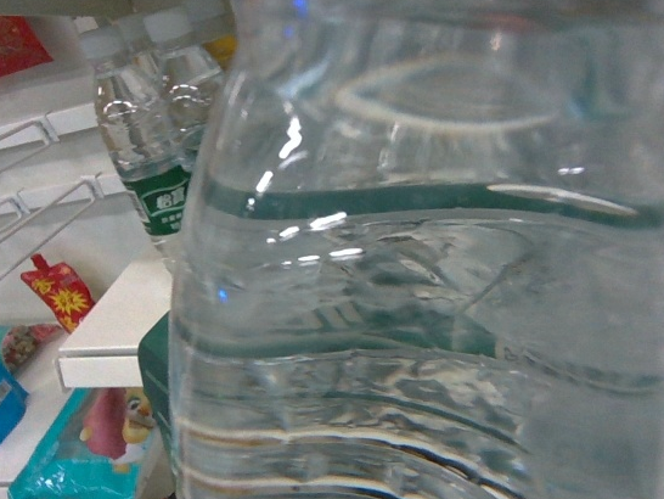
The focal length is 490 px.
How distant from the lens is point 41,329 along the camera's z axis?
0.872 meters

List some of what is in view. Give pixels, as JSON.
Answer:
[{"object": "white shelf", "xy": [112, 338]}, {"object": "clear ribbed water bottle", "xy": [439, 314]}]

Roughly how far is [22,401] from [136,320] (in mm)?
476

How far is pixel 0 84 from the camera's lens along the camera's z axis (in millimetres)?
668

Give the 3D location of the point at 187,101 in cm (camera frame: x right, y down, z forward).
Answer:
(-10.7, -10.9, 36.4)

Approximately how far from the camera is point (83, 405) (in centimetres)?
67.2

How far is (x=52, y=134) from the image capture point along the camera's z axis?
2.201 ft

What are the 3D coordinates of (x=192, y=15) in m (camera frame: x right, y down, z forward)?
(-0.102, -0.172, 0.363)

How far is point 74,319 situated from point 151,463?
37.2 centimetres

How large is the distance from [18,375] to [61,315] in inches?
4.77

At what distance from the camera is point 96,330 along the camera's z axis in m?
0.445

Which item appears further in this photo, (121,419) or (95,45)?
(121,419)

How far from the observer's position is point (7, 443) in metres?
0.690

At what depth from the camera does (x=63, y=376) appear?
43.0 cm

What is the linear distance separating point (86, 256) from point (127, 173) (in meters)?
0.510

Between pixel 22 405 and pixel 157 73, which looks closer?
pixel 157 73

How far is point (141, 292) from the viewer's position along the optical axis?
48.3 cm
